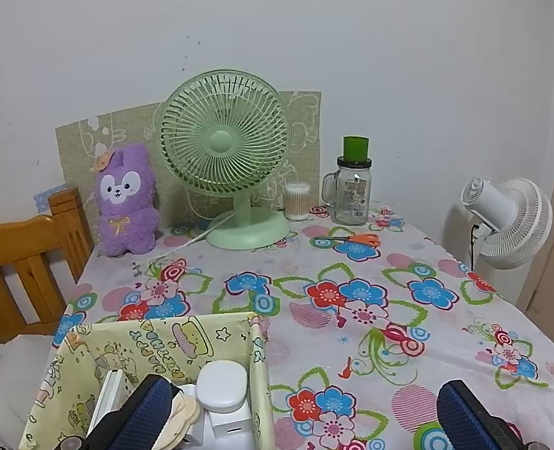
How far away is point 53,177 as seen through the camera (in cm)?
59.6

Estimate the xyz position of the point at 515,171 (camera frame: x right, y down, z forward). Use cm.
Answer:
(84.3, -24.0, 91.8)

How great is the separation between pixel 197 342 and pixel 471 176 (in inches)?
37.73

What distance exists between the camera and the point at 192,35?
573 mm

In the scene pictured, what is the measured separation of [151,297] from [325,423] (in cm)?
33.2

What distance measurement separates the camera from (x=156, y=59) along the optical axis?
0.57m

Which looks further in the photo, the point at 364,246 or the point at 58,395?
the point at 364,246

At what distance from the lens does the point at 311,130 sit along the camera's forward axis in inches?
28.46

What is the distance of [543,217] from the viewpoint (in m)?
0.63

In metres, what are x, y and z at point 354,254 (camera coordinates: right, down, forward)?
(0.138, 0.051, 0.559)

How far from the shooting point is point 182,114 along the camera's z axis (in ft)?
1.53

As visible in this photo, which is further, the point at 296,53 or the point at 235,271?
the point at 296,53

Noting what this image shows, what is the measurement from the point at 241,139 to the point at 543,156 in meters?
1.19

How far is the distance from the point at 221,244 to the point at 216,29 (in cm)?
45.7

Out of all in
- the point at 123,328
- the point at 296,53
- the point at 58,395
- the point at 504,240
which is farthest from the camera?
the point at 504,240

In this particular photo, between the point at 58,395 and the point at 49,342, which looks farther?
the point at 49,342

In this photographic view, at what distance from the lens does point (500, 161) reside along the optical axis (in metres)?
0.89

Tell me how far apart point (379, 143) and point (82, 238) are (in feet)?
2.43

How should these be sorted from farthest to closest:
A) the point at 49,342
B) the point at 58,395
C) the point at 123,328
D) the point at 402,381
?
the point at 49,342 → the point at 402,381 → the point at 123,328 → the point at 58,395

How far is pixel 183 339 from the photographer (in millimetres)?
274

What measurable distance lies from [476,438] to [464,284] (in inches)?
18.57

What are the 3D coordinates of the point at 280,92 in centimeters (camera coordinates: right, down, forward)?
(0.3, -29.7, 67.1)

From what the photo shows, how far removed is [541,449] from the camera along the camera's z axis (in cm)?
4.6
